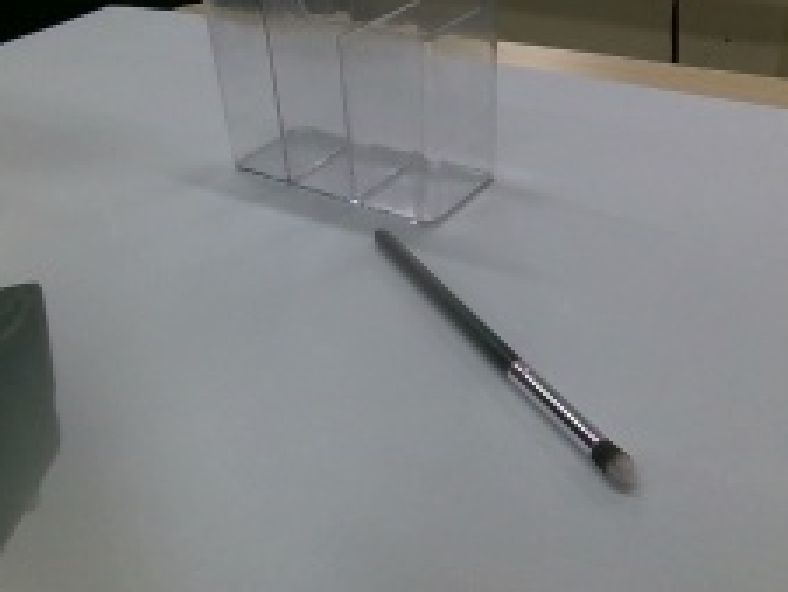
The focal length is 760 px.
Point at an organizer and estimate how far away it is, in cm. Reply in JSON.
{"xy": [351, 29], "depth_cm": 30.3}
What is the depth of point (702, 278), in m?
0.28
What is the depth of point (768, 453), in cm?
21.1
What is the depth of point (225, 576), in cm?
19.5
